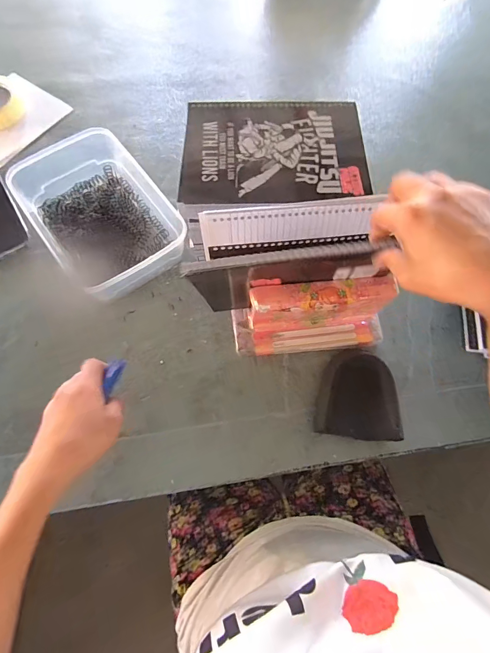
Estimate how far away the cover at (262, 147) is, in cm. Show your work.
Opposite edges: (181, 158), (366, 158)
Physical span ≈ 20.2 cm
Span in the image = 366 − 181 = 185 px
Focal length ≈ 360 px
Depth = focal length × physical span ÷ span in the image = 360 × 20.2 ÷ 185 = 39.3 cm
